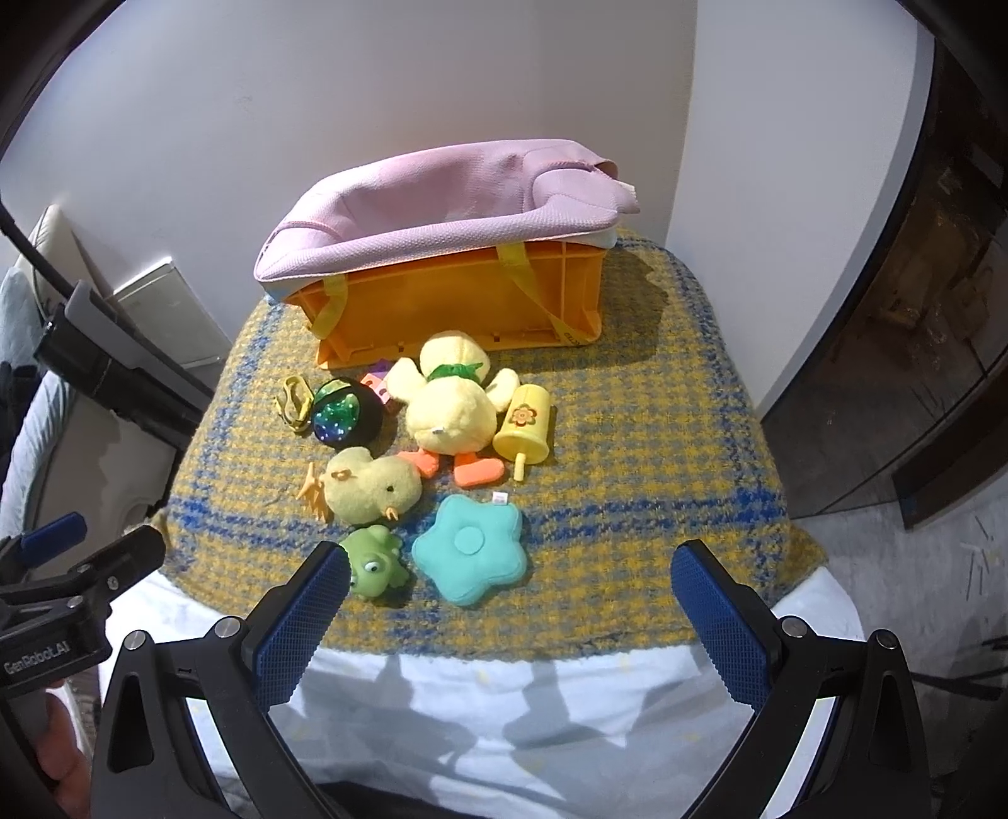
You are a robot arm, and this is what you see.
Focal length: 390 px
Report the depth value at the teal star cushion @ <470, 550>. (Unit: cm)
26.6 centimetres
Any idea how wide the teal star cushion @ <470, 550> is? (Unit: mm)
84 millimetres
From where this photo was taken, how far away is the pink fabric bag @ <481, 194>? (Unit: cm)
37.1 centimetres
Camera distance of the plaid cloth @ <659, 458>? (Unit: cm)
31.3 centimetres
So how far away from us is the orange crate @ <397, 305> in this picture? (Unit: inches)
13.1 inches
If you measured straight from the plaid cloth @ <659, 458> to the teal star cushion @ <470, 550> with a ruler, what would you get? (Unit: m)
0.174 metres
